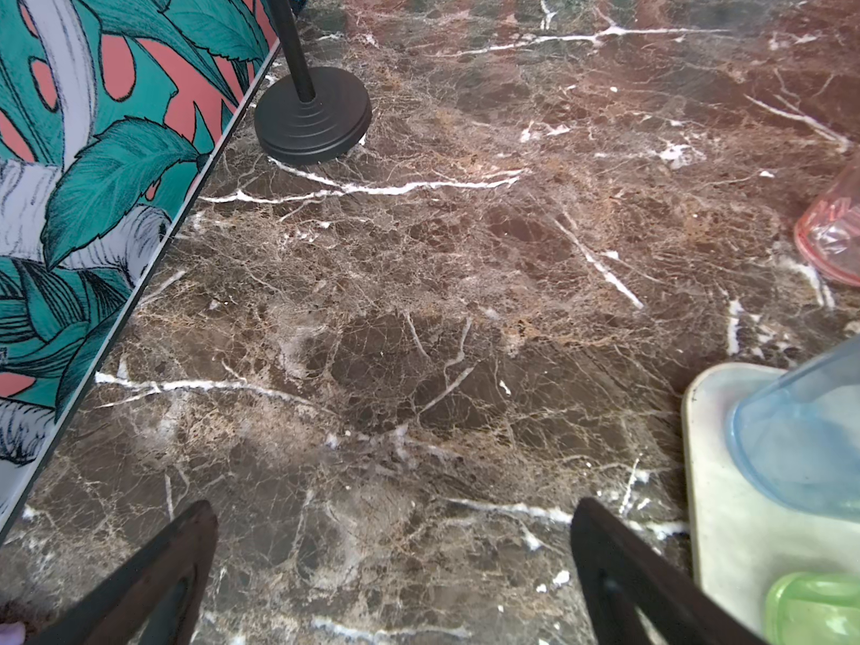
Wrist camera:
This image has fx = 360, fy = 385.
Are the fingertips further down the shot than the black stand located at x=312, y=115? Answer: yes
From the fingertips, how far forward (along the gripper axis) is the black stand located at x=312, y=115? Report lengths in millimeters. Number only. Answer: 312
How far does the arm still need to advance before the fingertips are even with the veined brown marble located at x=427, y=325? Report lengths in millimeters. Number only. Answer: 163
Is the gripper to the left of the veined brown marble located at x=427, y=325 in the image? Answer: yes
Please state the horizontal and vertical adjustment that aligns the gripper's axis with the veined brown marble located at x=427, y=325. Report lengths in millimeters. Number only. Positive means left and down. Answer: -29, 36
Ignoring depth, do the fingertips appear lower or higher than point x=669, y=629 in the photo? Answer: higher
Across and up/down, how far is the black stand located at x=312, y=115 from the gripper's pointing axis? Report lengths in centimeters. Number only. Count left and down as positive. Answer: 6.6, -8.9
